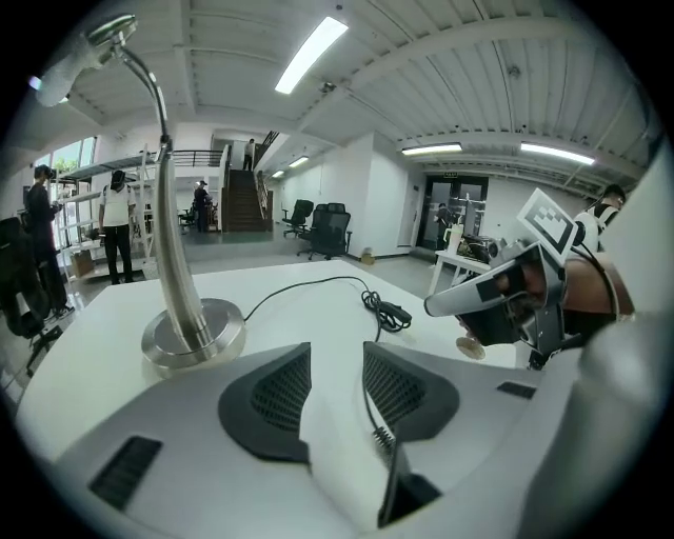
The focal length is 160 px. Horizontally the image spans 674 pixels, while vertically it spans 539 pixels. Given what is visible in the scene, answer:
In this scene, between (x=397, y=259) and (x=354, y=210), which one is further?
(x=397, y=259)

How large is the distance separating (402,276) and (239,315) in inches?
119.86

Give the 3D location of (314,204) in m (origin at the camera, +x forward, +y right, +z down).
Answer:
(4.666, -0.688, -1.930)

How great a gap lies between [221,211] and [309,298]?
494.5cm

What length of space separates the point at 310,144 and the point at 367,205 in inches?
97.47

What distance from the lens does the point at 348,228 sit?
3.641m

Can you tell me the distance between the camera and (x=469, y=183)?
3231 millimetres

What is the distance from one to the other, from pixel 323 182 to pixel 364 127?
6.190ft

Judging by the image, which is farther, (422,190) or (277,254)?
(422,190)

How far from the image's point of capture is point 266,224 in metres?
4.747

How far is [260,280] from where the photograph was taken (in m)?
0.389

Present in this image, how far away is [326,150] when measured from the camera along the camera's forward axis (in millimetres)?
3865

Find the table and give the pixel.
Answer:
[94,346]

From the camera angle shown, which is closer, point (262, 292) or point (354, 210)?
point (262, 292)

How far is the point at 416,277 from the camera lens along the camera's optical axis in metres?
2.923

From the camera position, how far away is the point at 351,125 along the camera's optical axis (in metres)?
2.574

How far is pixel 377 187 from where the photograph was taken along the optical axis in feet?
10.456

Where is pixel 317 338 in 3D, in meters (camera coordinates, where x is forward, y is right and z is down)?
(0.233, -0.030, 0.111)
